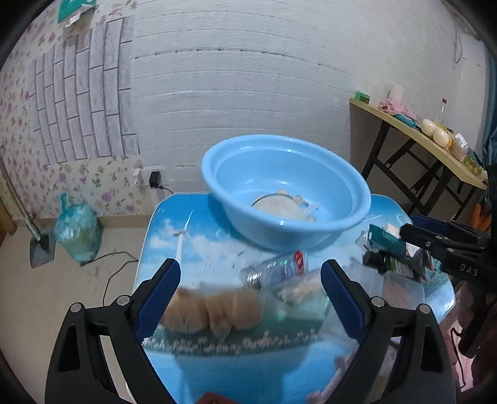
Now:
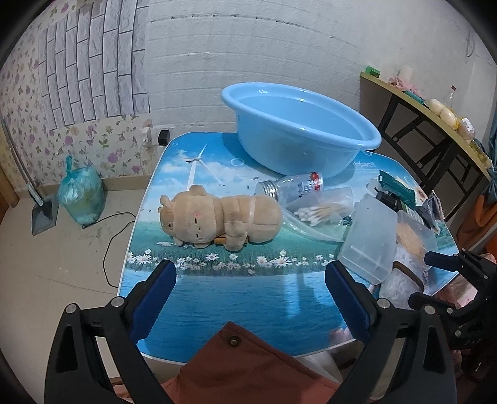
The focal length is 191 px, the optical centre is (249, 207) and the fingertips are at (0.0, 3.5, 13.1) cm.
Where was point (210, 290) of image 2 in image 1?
[201, 368]
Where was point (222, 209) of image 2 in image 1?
[206, 312]
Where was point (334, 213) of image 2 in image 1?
[316, 291]
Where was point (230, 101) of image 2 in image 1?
[208, 182]
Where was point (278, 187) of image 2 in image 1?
[261, 273]
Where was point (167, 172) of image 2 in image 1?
[155, 248]
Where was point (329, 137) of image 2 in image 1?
[310, 228]
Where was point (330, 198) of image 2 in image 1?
[313, 278]
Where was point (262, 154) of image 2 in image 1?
[247, 231]
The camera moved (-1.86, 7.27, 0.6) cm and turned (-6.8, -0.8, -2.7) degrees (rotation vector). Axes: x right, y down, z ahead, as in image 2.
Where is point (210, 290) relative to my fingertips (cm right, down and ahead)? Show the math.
Same point in image 1: (201, 368)
Lens distortion: too large to triangulate
Estimated depth ≈ 15.2 cm
Right of the camera ≈ -3.4 cm
Down from the camera ≈ 7.2 cm
From the fingertips = (right, down, depth) - fingertips = (-3.4, 7.2, 15.2) - (0.0, 3.5, 13.1) = (-3.4, 3.7, 2.1) cm
Between the fingers? no
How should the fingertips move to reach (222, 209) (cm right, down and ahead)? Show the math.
Same point in image 1: (206, 312)
Lens distortion: too large to triangulate
Estimated depth ≈ 15.9 cm
Right of the camera = (x - centre x) × depth / focal length = (222 - 249) × 15.9 / 191 = -2.2 cm
Down from the camera = (y - centre y) × depth / focal length = (209 - 207) × 15.9 / 191 = 0.2 cm
From the fingertips = (right, down, depth) - fingertips = (-2.2, 0.2, 15.9) - (0.0, 3.5, 13.1) = (-2.2, -3.3, 2.8) cm
Between the fingers? no
